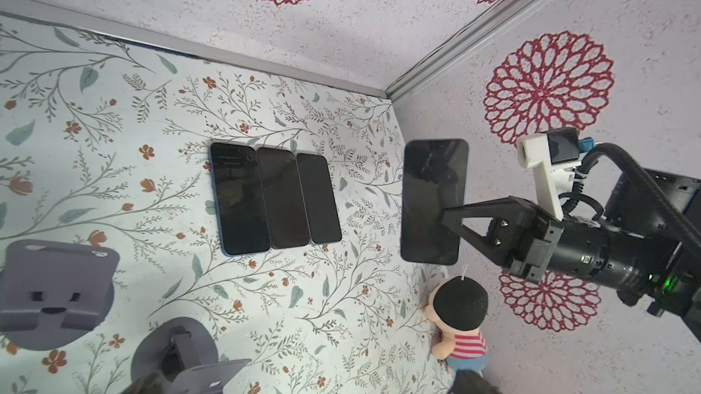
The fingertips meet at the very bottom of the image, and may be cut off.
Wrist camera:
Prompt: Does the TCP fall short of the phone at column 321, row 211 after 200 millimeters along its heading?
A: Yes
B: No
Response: A

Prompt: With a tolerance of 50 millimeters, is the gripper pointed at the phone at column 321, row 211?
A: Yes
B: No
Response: B

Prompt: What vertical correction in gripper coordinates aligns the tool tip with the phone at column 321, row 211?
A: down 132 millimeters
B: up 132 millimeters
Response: A

